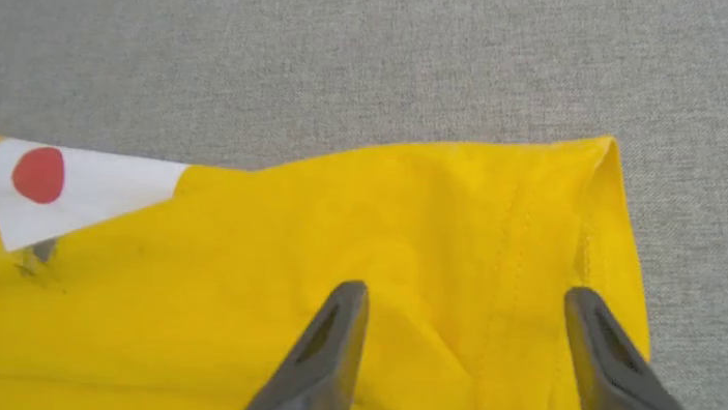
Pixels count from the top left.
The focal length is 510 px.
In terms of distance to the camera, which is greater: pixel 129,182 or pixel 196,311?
pixel 129,182
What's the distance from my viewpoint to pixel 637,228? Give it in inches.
It's about 5.3 inches away.
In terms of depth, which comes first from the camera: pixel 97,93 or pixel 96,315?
Pixel 96,315 sits closer.
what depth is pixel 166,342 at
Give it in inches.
Looks like 6.0 inches.
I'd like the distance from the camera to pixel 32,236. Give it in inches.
The depth is 7.4 inches.
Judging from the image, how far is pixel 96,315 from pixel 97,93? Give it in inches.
Close to 3.8 inches.
